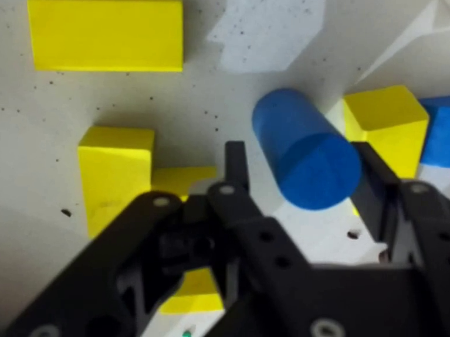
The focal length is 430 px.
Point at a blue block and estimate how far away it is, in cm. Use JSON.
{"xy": [312, 156], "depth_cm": 14.8}
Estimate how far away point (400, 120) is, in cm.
18.3
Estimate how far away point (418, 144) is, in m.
0.190
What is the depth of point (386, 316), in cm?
8.3
